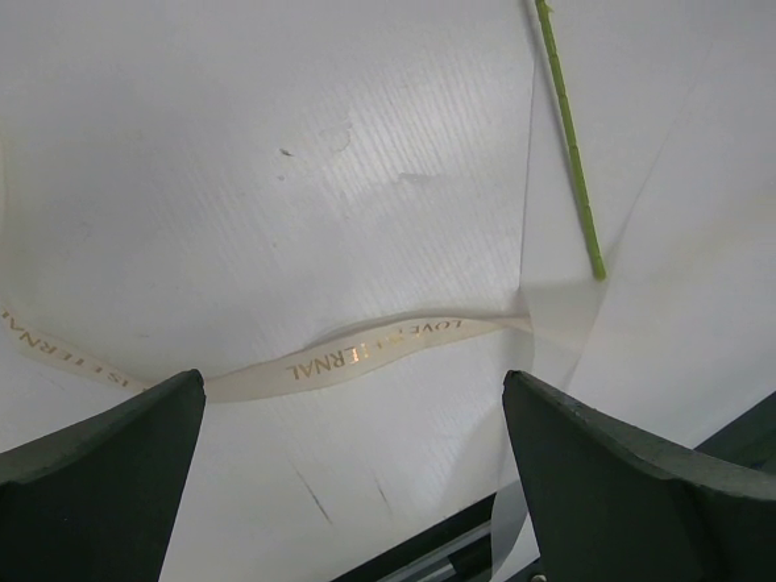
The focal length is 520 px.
(1) Would the gripper still be short of the cream ribbon at pixel (337, 361) after advancing 5 centimeters in the direction it points? Return a boolean.
Solution: True
(2) Which direction and how far sideways to align the fingertips with the cream ribbon at pixel (337, 361)?
Solution: 1.0 centimeters to the left
